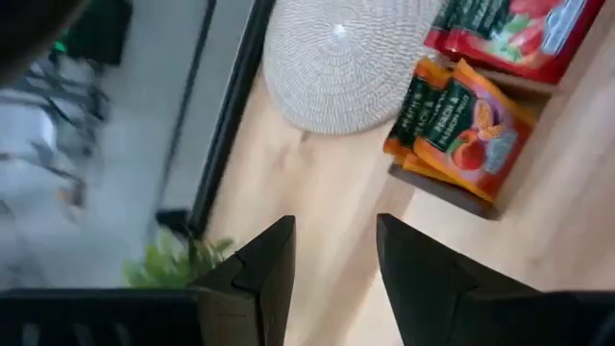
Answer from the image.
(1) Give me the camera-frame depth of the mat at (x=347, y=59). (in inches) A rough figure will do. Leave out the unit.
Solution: 11
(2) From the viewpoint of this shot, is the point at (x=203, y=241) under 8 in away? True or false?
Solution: False
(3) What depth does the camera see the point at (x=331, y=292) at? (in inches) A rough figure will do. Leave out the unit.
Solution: 12
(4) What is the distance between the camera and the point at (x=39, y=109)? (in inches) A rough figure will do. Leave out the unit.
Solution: 106
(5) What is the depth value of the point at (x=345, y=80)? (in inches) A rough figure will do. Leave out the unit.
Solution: 12
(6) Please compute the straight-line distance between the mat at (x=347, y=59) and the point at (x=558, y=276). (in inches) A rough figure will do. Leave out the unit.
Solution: 9
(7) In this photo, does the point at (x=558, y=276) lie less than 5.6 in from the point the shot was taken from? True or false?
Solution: False
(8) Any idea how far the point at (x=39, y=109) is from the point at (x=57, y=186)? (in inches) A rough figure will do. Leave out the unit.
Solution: 28
